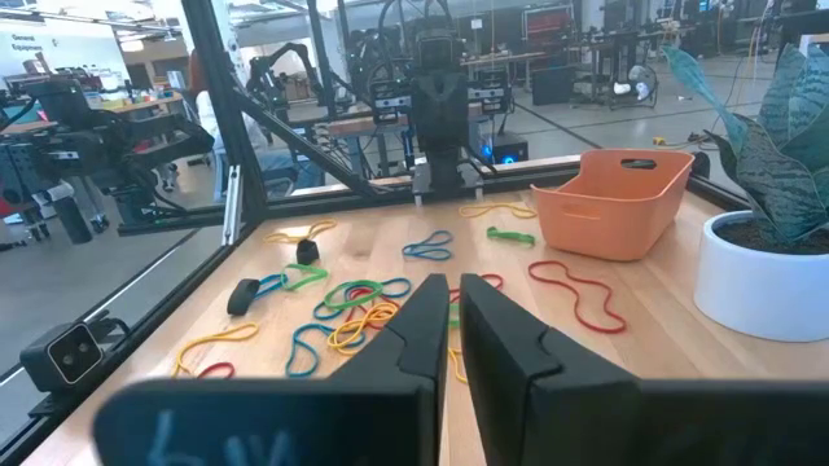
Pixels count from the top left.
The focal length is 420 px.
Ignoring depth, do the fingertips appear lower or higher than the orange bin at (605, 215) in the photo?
In the photo, the fingertips appear lower than the orange bin at (605, 215).
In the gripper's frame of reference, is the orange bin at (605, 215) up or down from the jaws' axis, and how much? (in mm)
You'd move 86 millimetres down.
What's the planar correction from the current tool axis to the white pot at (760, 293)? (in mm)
Move 267 millimetres right and 108 millimetres down.
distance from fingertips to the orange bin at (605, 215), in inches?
roughly 15.4 inches
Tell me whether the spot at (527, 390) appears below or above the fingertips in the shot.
The spot at (527, 390) appears below the fingertips in the shot.
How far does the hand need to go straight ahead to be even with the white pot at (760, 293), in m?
About 0.198 metres along the axis.
